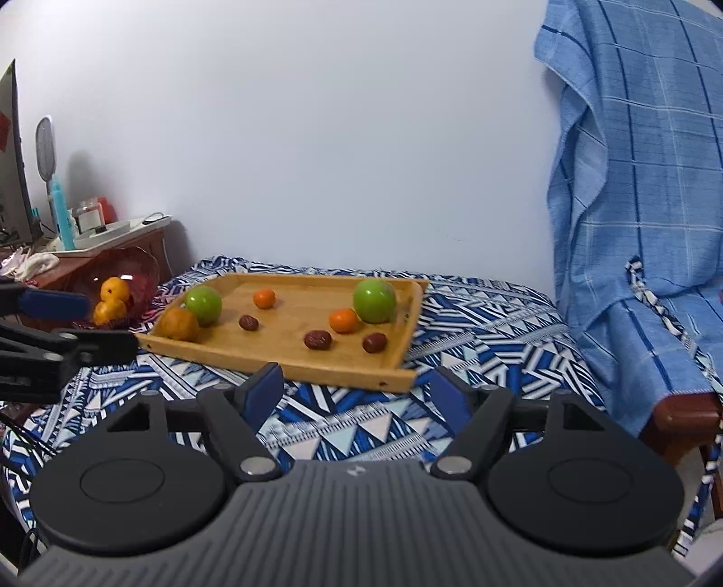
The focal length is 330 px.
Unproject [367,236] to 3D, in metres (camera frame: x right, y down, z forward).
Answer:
(0.023, -0.108, 0.713)

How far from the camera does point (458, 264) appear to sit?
2.235 feet

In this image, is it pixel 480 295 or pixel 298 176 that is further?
pixel 298 176

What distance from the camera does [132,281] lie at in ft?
1.834

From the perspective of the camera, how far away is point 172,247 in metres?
0.874

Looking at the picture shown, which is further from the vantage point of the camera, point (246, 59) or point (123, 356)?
point (246, 59)

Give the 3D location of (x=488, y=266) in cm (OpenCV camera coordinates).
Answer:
(27.5, -4.5, 66.4)

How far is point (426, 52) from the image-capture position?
1.728 feet

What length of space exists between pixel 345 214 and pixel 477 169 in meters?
0.289

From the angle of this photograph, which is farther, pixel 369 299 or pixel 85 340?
pixel 369 299

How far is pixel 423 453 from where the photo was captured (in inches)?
9.97

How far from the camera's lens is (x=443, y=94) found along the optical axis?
1.823 ft

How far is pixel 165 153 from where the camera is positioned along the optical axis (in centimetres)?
76.3

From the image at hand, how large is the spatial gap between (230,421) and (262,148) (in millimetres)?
733

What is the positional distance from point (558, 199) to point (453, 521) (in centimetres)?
65.5

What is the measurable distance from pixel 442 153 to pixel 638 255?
1.358 feet

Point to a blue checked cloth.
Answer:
[641, 181]

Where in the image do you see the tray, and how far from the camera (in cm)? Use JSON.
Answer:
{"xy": [398, 375], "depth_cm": 30.6}

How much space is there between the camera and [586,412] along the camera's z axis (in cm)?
6.8
